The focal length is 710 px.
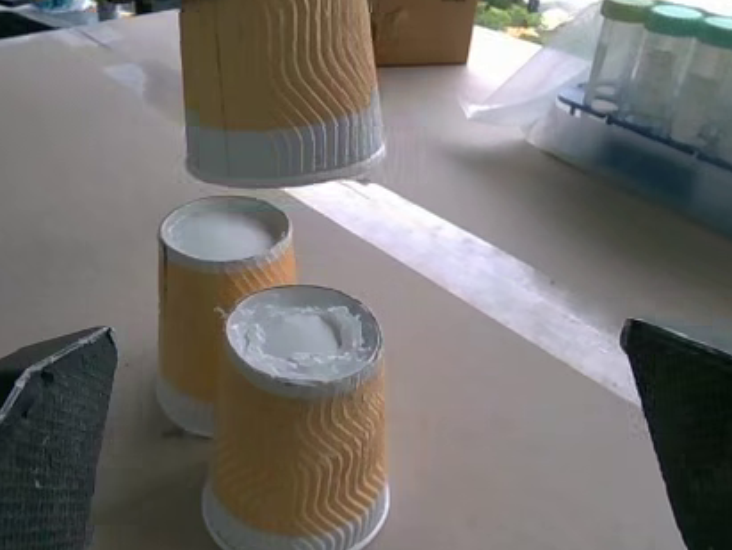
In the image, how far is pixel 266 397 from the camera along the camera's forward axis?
0.733 ft

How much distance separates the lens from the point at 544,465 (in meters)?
0.30

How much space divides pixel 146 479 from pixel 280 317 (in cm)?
9.7

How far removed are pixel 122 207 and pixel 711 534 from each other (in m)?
0.42

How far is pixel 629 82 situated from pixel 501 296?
20.3 centimetres

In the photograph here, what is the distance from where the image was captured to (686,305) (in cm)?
41.0

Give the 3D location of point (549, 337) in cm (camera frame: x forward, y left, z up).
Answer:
(37.6, -9.6, -3.3)

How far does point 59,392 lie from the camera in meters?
0.08

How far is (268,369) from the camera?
0.728 feet

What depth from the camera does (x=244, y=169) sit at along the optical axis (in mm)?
239

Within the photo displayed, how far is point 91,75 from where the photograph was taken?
2.040 feet

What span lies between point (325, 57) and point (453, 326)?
185 millimetres

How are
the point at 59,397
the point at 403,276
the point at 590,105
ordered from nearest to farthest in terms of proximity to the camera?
the point at 59,397, the point at 403,276, the point at 590,105

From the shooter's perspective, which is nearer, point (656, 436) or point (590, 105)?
point (656, 436)

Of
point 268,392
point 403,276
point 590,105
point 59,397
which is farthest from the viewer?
point 590,105

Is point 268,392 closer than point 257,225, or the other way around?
point 268,392

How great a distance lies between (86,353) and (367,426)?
0.535 ft

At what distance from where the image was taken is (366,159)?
9.83 inches

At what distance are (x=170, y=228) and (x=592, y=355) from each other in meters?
0.22

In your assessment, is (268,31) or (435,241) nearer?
(268,31)

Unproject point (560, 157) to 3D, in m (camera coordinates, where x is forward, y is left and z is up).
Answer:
(0.554, -0.149, 0.091)

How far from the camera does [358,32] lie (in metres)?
0.24

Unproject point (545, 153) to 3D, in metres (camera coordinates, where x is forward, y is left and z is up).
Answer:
(0.560, -0.140, 0.095)
